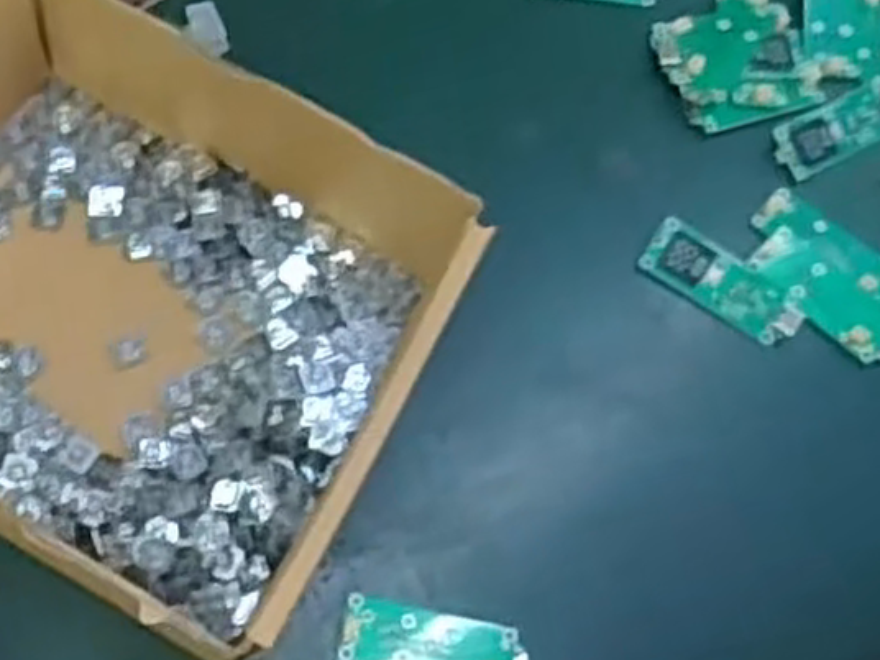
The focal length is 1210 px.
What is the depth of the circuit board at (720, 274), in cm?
38.9
